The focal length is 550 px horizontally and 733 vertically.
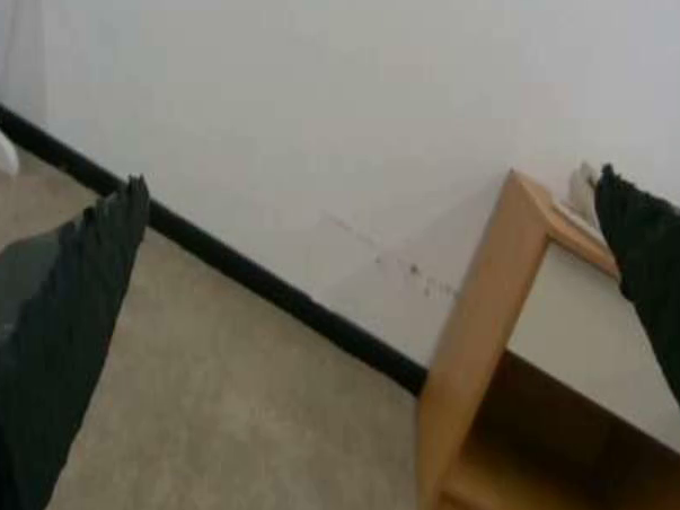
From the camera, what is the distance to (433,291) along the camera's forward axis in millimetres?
1193

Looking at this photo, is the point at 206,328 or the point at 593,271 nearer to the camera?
the point at 593,271

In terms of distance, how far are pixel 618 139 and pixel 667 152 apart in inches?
3.66

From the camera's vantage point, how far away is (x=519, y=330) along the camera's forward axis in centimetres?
85.2

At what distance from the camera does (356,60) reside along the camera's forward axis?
3.604 ft

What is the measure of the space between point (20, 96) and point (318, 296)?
0.757 meters

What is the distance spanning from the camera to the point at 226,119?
116.3 centimetres

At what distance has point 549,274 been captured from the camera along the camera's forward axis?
2.695 feet

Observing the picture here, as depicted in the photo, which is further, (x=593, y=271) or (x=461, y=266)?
(x=461, y=266)

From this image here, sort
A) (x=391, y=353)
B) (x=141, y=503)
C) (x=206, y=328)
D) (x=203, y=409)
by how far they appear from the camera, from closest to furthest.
(x=141, y=503) → (x=203, y=409) → (x=206, y=328) → (x=391, y=353)

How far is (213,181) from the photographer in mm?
1200

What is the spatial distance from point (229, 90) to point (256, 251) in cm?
27.1

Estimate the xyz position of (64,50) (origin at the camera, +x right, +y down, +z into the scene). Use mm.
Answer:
(-608, -340, 1172)

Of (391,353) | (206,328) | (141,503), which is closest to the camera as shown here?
(141,503)

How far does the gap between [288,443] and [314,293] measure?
0.339 meters

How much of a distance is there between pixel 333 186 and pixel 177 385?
449 mm

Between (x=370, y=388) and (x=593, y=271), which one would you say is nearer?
(x=593, y=271)

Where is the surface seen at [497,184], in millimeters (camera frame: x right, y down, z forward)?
(323, -111, 1120)

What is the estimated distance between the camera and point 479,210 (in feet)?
3.735

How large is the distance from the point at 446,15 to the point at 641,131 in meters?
0.414

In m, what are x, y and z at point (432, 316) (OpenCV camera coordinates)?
(0.201, 0.097, 1.207)

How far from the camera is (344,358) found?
4.000ft

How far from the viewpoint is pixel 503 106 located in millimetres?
1082
